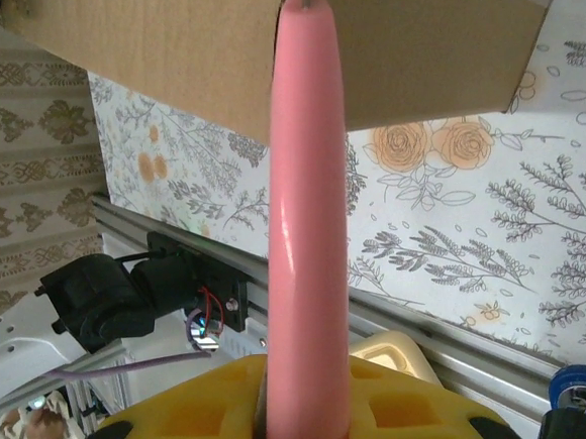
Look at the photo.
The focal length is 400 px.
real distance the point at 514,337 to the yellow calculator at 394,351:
7.3 centimeters
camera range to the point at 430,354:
26.5 centimeters
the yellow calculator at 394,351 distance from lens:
26.1 centimeters
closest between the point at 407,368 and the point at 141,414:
The point at 141,414
